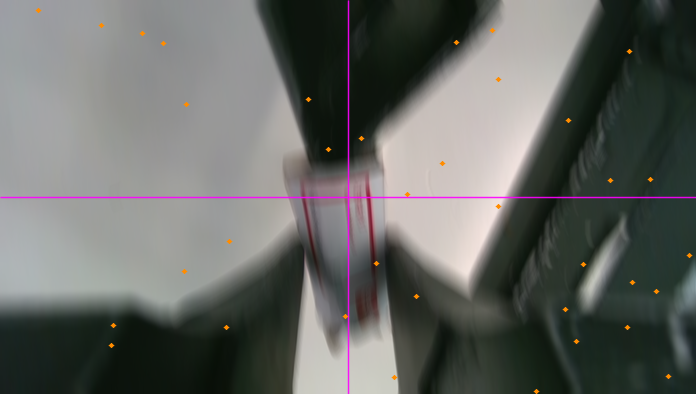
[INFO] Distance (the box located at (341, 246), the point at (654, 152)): 12 inches
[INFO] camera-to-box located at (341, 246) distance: 5 inches
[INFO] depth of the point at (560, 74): 12 inches
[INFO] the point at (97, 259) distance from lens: 14 inches
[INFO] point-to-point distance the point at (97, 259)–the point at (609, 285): 19 inches
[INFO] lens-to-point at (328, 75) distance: 4 inches
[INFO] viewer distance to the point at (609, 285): 12 inches
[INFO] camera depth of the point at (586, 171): 12 inches
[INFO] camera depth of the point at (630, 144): 12 inches
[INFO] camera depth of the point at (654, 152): 12 inches
